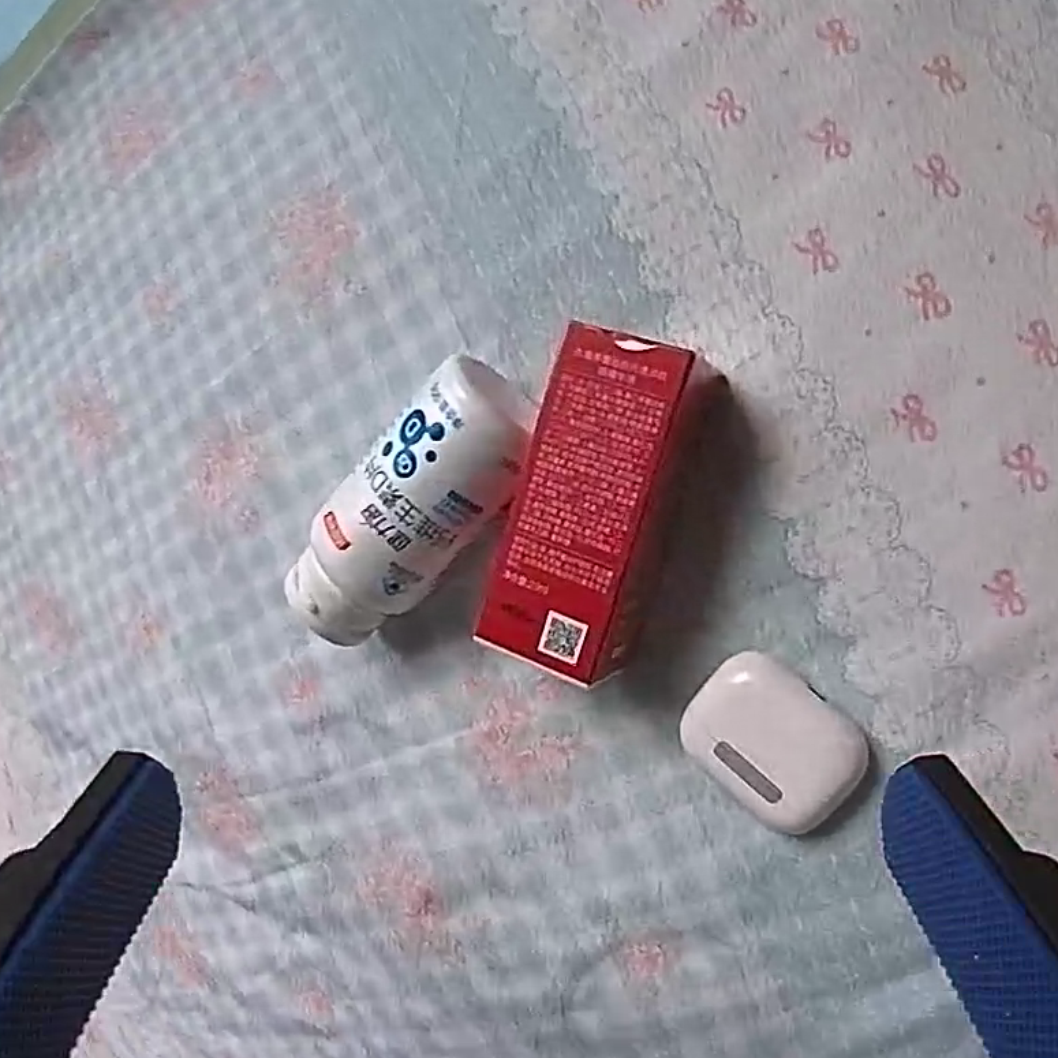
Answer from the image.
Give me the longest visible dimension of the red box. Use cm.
10.3cm

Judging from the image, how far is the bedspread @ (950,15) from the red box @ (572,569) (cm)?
23.0cm

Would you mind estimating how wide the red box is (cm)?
4.3cm

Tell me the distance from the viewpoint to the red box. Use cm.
24.9cm

